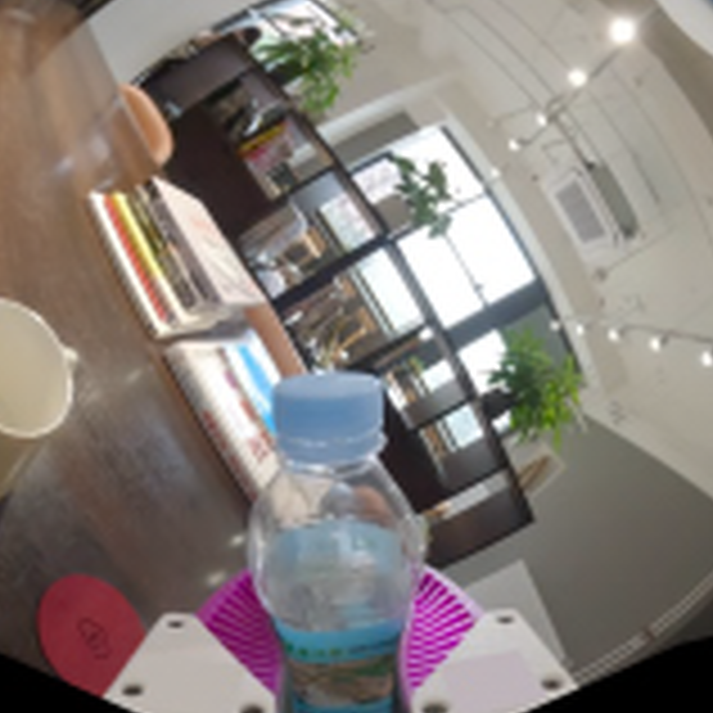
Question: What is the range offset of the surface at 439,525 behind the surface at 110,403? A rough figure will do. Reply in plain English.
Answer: Subtracting the depth of the surface at 110,403 from that of the surface at 439,525 gives 180 cm.

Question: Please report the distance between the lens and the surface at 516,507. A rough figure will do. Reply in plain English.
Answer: The picture puts the surface at 516,507 at a depth of 188 cm.

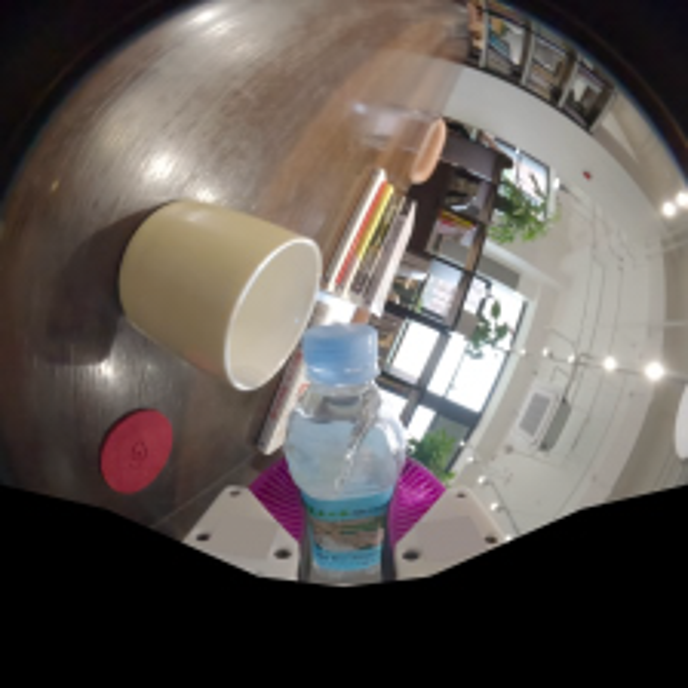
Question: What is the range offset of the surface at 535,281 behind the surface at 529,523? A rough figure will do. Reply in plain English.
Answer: Subtracting the depth of the surface at 529,523 from that of the surface at 535,281 gives 188 cm.

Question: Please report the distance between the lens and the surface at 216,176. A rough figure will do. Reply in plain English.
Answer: The picture puts the surface at 216,176 at a depth of 14 cm.

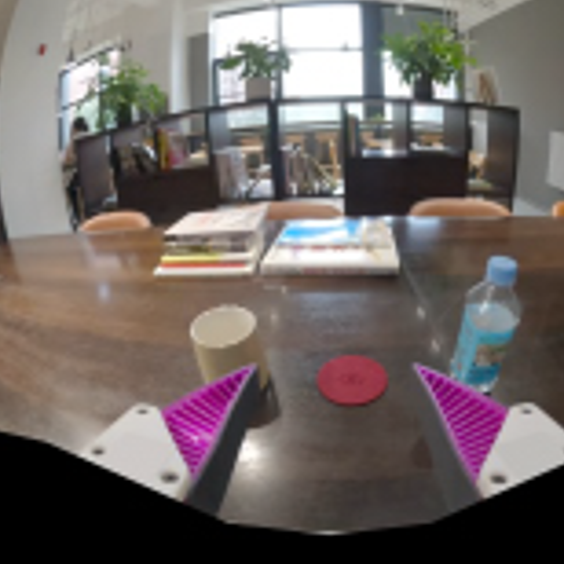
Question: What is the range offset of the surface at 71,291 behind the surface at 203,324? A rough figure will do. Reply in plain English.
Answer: Subtracting the depth of the surface at 203,324 from that of the surface at 71,291 gives 29 cm.

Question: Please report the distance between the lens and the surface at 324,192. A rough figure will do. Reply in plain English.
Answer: The picture puts the surface at 324,192 at a depth of 181 cm.

